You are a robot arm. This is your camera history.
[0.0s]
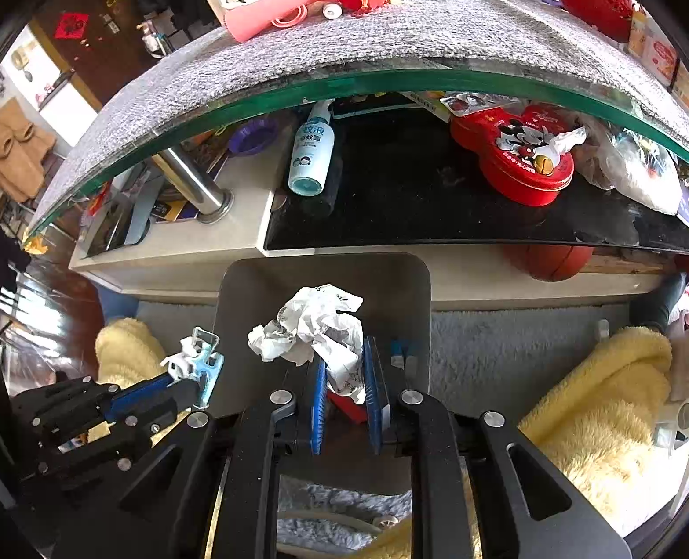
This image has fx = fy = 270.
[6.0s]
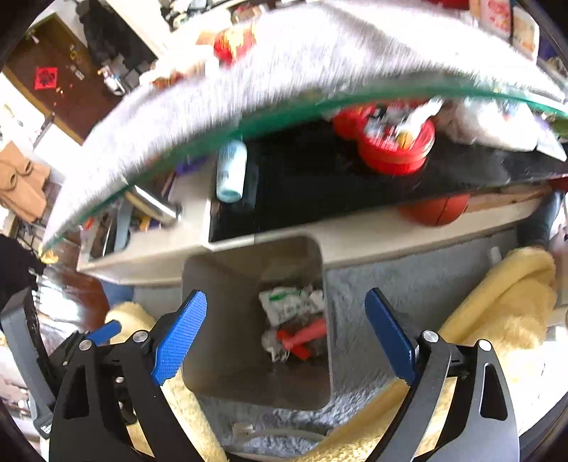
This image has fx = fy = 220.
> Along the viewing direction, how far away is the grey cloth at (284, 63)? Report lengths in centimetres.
12.3
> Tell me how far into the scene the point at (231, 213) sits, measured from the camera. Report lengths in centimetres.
31.4
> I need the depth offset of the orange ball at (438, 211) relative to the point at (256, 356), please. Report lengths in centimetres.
-12.1
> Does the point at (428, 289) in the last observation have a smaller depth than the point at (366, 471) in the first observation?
No.
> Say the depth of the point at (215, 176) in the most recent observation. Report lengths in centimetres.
35.4
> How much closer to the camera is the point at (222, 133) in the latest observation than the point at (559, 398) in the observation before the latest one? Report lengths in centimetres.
11.4
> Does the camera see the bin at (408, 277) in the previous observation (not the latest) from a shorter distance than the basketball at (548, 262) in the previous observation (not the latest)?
Yes.
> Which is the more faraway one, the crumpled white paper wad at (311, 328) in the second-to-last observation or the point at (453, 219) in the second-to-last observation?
point at (453, 219) in the second-to-last observation
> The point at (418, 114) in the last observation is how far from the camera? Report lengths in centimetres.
19.6
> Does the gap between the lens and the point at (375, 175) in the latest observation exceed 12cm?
Yes.
